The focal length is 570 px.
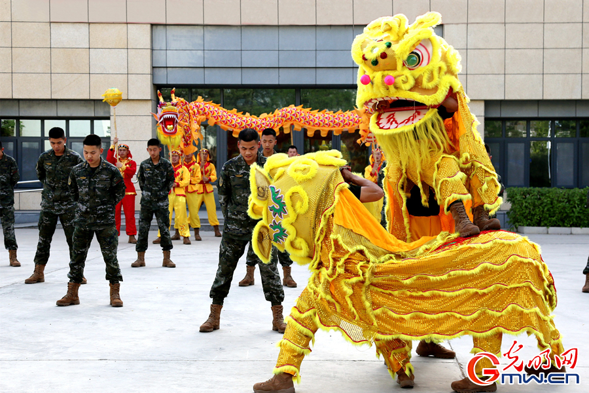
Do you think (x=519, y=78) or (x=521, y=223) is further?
(x=519, y=78)

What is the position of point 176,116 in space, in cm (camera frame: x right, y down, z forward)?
(-248, -169, 1203)

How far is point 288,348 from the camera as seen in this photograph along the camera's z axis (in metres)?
3.55

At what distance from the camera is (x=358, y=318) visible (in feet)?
11.5

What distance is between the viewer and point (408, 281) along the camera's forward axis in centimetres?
346

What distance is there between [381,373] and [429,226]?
110cm

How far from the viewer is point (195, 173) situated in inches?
496

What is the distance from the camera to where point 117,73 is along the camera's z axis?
55.6 feet

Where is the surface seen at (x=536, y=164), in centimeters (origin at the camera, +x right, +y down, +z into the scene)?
(782, -102, 1845)

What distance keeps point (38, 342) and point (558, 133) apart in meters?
17.5

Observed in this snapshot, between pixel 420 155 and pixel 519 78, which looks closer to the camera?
pixel 420 155

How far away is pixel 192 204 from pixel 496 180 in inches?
378

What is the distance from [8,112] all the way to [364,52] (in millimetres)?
16742

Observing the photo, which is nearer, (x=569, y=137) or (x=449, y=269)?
(x=449, y=269)

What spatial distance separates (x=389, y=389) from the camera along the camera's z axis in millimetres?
3727

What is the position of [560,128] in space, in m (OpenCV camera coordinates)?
(8.50, -2.16, 18.28)

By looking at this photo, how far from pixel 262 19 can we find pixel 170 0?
277 centimetres

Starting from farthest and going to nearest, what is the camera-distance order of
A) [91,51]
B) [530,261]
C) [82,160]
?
1. [91,51]
2. [82,160]
3. [530,261]

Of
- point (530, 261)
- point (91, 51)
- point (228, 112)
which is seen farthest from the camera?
point (91, 51)

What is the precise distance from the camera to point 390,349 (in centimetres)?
380

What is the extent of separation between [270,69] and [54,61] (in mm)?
6390

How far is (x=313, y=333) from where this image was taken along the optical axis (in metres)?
3.57

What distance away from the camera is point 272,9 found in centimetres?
1716
